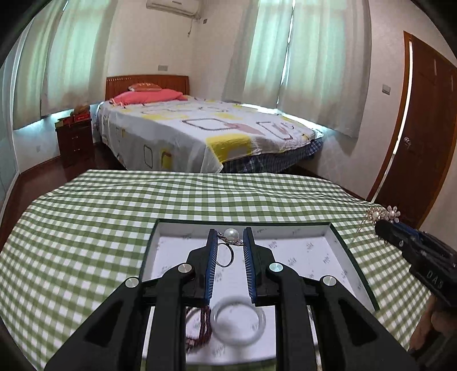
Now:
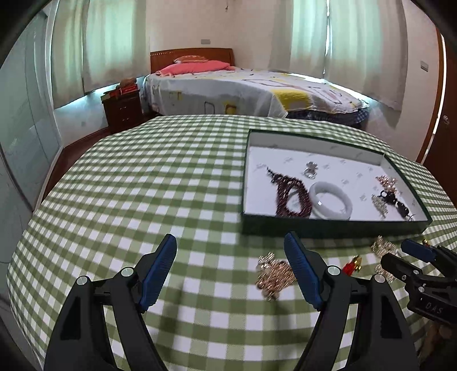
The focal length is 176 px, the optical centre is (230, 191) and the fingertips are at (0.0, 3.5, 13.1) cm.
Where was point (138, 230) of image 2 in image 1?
[54, 310]
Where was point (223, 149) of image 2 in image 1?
[136, 228]
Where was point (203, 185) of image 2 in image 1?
[112, 278]
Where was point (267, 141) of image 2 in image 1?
[180, 230]
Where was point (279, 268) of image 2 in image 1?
out of view
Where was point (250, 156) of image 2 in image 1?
[159, 250]
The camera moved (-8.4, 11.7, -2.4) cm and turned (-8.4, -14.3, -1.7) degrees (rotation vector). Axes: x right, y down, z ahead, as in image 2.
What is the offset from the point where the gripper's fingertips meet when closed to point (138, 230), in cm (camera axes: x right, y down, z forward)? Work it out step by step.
Same point in image 1: (54, 310)
Lens distortion: too large to triangulate
Depth ≈ 18.2 cm
Right of the camera ≈ -10.8 cm
Down from the camera ≈ 4.6 cm
From the fingertips = (right, down, depth) - fingertips = (-10.8, 4.6, 18.2) - (0.0, 3.5, 13.1) = (-10.8, 1.1, 5.1) cm
If I closed now, would that point be between the fingertips? no
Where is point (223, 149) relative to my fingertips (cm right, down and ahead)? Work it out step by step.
Same point in image 1: (136, 228)
Lens distortion: too large to triangulate
Depth ≈ 32.4 cm
Right of the camera ≈ -1.4 cm
Down from the camera ≈ -7.9 cm
From the fingertips = (right, down, depth) - fingertips = (-1.4, -7.9, 32.4) - (0.0, 3.5, 13.1) = (-1.4, -11.4, 19.3) cm
If I closed now, would that point be between the fingertips? no
